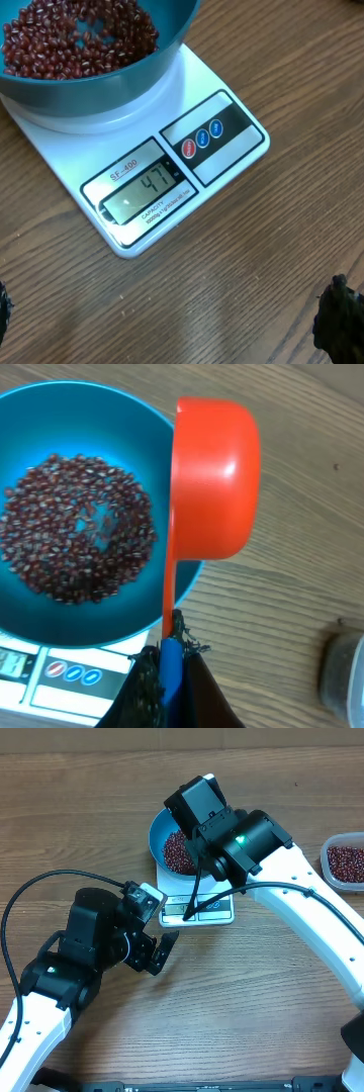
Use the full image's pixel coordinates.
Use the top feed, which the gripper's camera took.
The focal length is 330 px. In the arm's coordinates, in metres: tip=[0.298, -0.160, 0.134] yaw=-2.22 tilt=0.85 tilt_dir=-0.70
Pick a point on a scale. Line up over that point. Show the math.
Scale: at (72, 152)
Where the gripper would land: (155, 309)
Error right in the image ≈ -0.064 m
Error up in the image ≈ 0.106 m
Image right, in the arm's axes = (cos(yaw), sin(yaw)) = (cos(-2.22), sin(-2.22)) = (-0.605, -0.797)
Image up, in the arm's axes = (-sin(yaw), cos(yaw)) = (0.797, -0.605)
Move = error right × image right + error up × image up = -0.064 × (-0.605, -0.797) + 0.106 × (0.797, -0.605) = (0.123, -0.013) m
Goal = tip + move = (0.298, -0.160) + (0.123, -0.013) = (0.421, -0.173) m
Distance to move = √(0.123² + (-0.013)²) = 0.124 m
Lined up already (within 0.02 m)? 0.124 ≥ 0.02, so no
